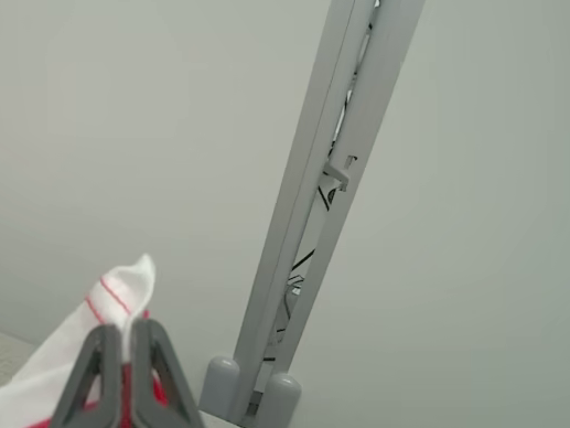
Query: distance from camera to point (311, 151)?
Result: Approx. 56.1 centimeters.
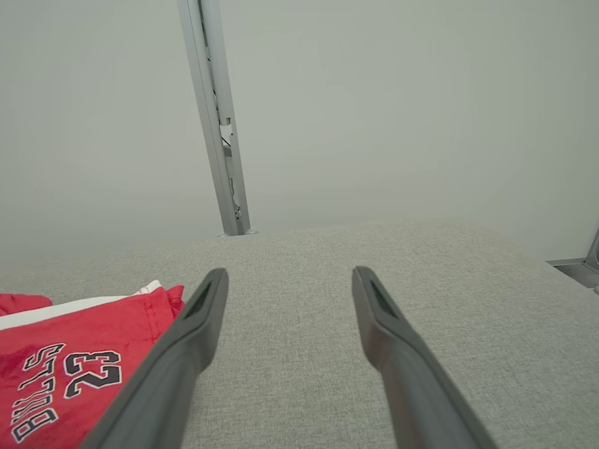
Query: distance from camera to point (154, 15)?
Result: Approx. 56.9 centimeters.
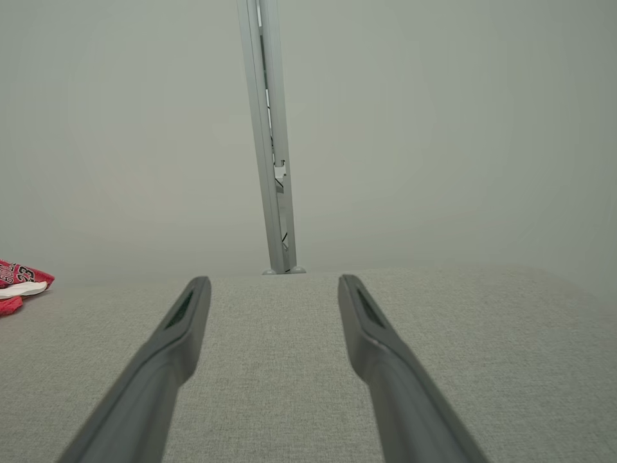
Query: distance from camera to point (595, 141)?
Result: Approx. 70.4 centimeters.
